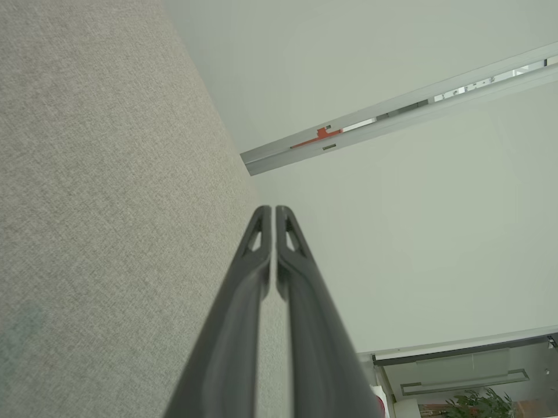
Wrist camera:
**So how far away from us is the spot at pixel (537, 98) in this picture? In inches, please. Round it. Answer in a sentence.**
That's 25 in.

**In terms of distance to the camera, which is greater: the spot at pixel (93, 220) or the spot at pixel (510, 296)? Answer in a sentence.**
I think the spot at pixel (510, 296).

**Depth estimate for the spot at pixel (113, 339), please. In inches, please. Round it. Tell me briefly.**
Somewhere near 6 in.

**Estimate the distance from the camera to the spot at pixel (375, 323). In inches, please. Round it. Tell me briefly.**
Estimated at 43 in.

**Tell me how far into the scene the spot at pixel (486, 256) sits, measured from the camera. In inches, please. Round it. Answer in a sentence.**
Its depth is about 34 in.

**I'd like the distance from the camera to the spot at pixel (403, 233). In inches, please. Round it. Answer in a sentence.**
The spot at pixel (403, 233) sits about 34 in away.

